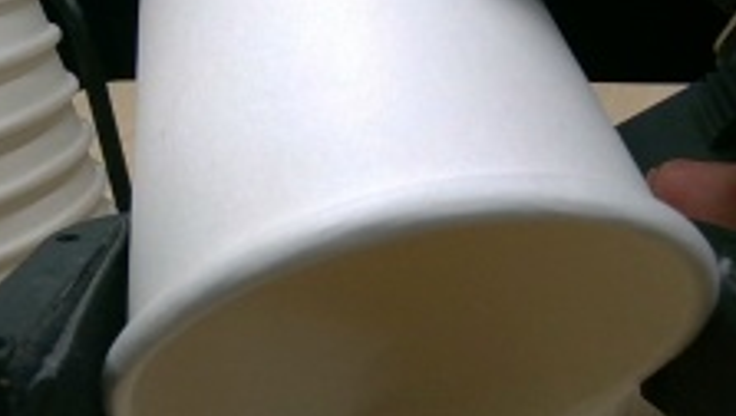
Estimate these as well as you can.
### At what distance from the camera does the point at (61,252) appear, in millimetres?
82 millimetres

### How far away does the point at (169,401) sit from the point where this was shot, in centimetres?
7.4 centimetres

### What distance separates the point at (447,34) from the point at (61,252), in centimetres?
5.0 centimetres

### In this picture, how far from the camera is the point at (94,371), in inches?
2.9 inches

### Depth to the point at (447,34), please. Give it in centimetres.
7.0 centimetres

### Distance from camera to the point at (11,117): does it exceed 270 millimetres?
No

